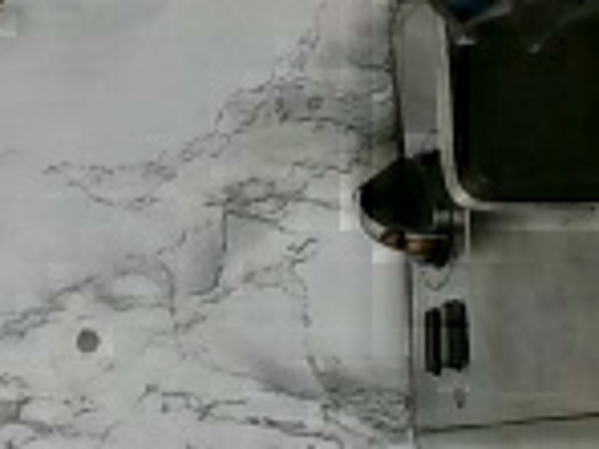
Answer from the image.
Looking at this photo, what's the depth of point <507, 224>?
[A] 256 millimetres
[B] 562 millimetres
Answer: A
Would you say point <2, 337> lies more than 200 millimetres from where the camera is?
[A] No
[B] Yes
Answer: B
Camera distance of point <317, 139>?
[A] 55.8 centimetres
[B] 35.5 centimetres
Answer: B
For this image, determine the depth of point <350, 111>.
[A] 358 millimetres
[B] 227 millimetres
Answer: A
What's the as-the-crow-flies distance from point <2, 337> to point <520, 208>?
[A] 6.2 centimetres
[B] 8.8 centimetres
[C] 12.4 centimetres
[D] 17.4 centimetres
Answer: D
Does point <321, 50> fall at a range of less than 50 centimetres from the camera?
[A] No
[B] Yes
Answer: B
